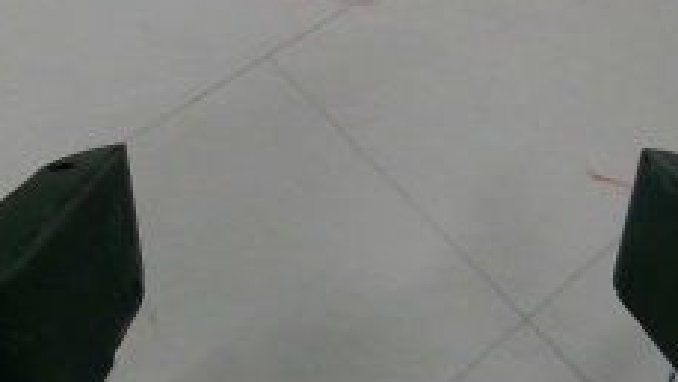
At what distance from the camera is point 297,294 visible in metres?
0.137

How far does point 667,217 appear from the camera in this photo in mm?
91

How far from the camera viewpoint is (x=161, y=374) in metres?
0.128

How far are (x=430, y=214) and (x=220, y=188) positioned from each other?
0.161ft

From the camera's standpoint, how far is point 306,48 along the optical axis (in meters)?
0.171

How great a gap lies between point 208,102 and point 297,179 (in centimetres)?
3.2

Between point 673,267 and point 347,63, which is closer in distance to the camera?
point 673,267

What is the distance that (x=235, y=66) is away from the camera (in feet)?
0.553

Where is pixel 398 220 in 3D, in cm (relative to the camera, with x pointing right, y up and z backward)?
(1.3, -0.7, -14.6)

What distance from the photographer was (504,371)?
12.9 cm

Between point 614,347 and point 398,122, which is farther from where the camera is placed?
point 398,122

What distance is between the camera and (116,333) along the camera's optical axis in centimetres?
9.2

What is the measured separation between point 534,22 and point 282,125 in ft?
0.243

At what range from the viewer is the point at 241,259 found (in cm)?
14.1

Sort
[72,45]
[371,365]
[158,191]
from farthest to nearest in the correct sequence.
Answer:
[72,45] > [158,191] > [371,365]

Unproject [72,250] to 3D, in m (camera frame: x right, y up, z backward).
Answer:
(-0.034, -0.008, -0.080)

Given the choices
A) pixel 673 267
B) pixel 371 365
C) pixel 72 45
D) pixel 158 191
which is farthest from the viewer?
pixel 72 45

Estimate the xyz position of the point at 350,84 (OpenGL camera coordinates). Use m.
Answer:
(0.003, 0.027, -0.166)

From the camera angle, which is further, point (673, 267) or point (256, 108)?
point (256, 108)

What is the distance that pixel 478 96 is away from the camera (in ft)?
0.537

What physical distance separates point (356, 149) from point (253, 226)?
0.103 feet

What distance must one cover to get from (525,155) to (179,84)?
0.288ft
